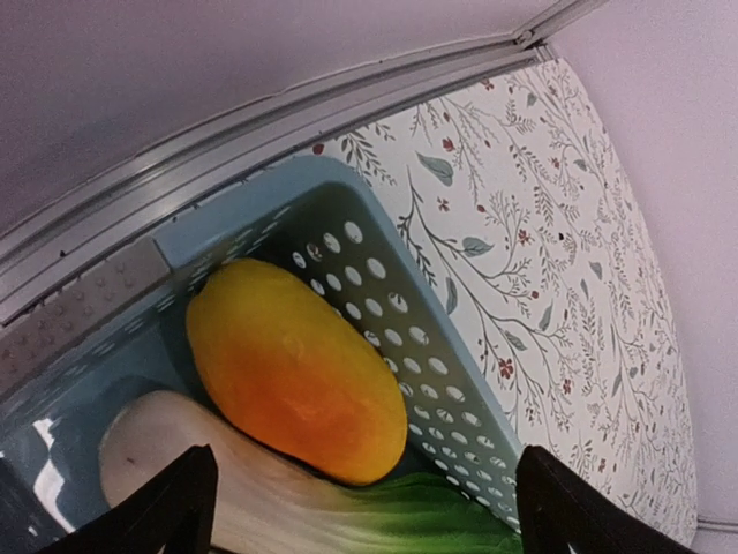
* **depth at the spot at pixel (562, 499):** 7 cm
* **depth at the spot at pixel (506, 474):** 16 cm
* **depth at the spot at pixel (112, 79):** 13 cm
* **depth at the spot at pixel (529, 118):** 34 cm
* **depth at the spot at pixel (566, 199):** 35 cm
